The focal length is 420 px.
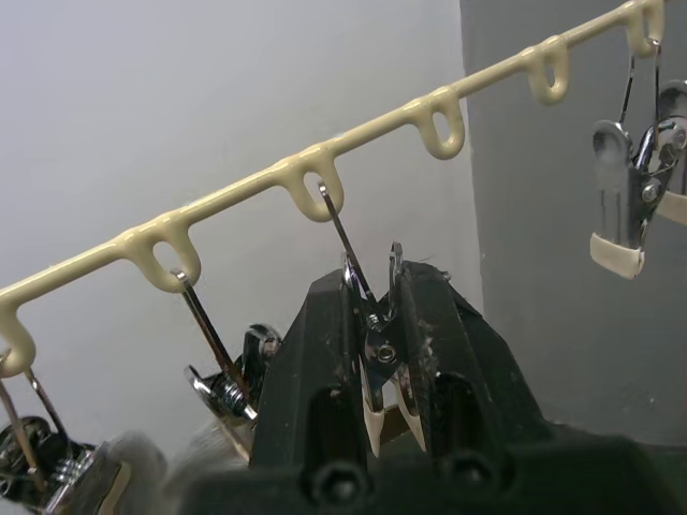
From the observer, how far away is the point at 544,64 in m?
0.157

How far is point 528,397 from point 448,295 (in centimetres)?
2.5

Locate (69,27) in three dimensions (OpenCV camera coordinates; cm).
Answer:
(-40.5, -33.2, 59.7)

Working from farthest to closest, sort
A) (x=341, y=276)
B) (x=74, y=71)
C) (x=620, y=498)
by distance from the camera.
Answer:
(x=74, y=71) > (x=341, y=276) > (x=620, y=498)

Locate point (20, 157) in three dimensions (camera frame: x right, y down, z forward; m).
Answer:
(-0.494, -0.151, 0.621)

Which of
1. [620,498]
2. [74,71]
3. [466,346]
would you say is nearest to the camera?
[620,498]

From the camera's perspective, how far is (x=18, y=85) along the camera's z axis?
0.595 m

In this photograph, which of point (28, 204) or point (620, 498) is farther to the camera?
point (28, 204)

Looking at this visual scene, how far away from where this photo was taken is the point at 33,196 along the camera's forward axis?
2.108 ft

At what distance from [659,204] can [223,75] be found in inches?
26.71

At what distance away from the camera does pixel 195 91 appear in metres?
0.680

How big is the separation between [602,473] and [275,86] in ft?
2.469

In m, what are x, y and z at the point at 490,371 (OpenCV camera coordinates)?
(0.022, 0.018, 0.067)

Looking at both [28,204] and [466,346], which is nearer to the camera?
[466,346]

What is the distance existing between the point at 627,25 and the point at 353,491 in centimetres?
18.3

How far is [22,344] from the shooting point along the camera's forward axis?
4.89 inches

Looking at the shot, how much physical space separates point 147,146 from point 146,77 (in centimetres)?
10.5

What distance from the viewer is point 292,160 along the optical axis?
120 mm

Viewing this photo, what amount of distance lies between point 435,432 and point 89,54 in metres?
0.754

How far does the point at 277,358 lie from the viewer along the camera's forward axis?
2.94 inches

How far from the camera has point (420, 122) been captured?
13.7 cm

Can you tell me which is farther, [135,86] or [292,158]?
[135,86]

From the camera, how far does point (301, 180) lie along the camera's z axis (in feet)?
0.401
